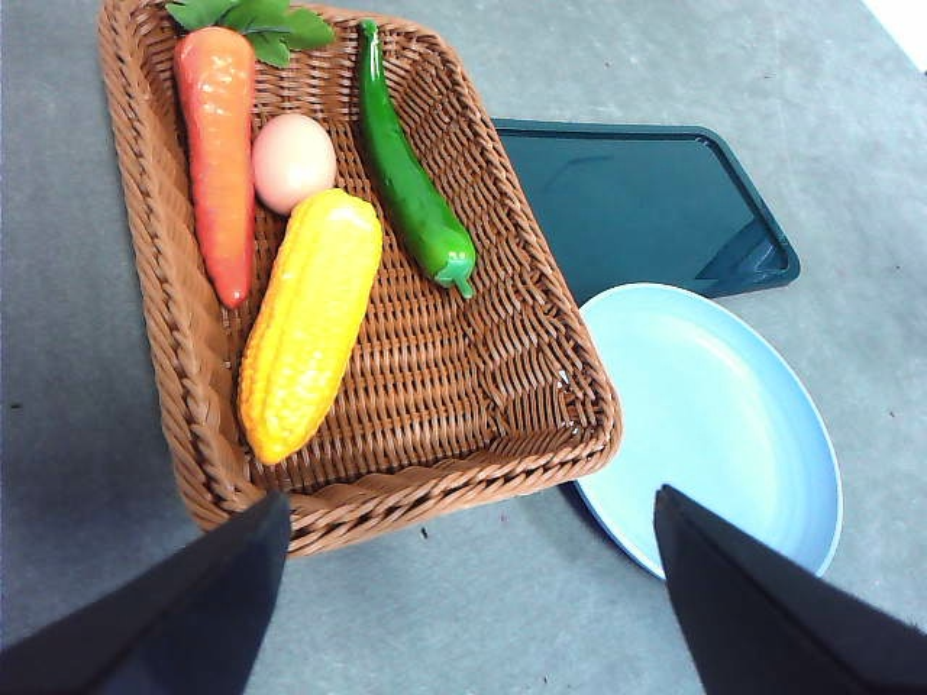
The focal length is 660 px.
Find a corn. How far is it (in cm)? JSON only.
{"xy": [304, 333], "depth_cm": 28.1}
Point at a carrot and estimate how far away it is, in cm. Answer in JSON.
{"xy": [233, 32], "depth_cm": 33.2}
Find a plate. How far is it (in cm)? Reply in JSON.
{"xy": [722, 420], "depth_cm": 43.1}
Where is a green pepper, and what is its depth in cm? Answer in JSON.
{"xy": [436, 238], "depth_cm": 35.4}
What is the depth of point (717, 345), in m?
0.456
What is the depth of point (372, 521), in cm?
24.5
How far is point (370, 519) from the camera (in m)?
0.246
